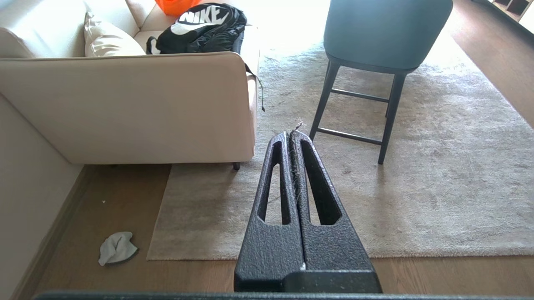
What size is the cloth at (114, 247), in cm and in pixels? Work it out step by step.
Real size ≈ 11.7 cm
Endpoints: (110, 235), (120, 262)
Size in the image = √((120 - 110)² + (262 - 235)²) = 29 px
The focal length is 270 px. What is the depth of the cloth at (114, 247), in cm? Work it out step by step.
Distance from the camera = focal length · real size / size in the image = 270 · 11.7 / 29 = 108.9 cm
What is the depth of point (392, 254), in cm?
106.9
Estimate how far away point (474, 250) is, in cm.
108.2
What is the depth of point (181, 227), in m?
1.17
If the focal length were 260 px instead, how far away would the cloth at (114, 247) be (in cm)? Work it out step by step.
Distance from the camera = focal length · real size / size in the image = 260 · 11.7 / 29 = 104.9 cm
